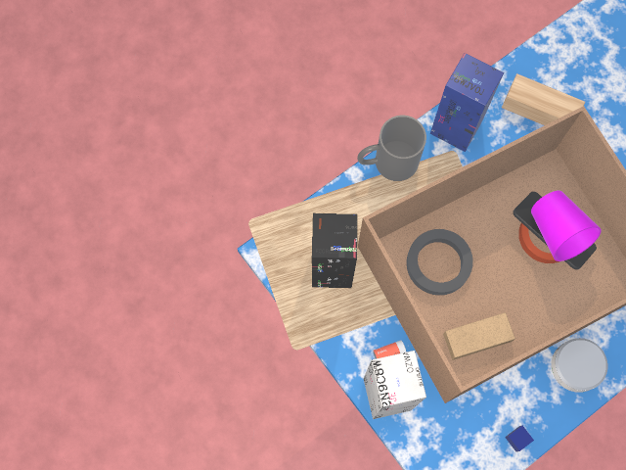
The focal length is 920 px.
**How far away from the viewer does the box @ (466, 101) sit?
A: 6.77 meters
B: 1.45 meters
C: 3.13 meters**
B

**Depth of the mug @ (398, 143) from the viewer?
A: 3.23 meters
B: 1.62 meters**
B

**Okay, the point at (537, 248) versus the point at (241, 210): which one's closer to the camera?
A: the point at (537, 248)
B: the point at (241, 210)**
A

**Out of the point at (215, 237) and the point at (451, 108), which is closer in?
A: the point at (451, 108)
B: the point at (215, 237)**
A

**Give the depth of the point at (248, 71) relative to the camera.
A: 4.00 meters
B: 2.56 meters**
B

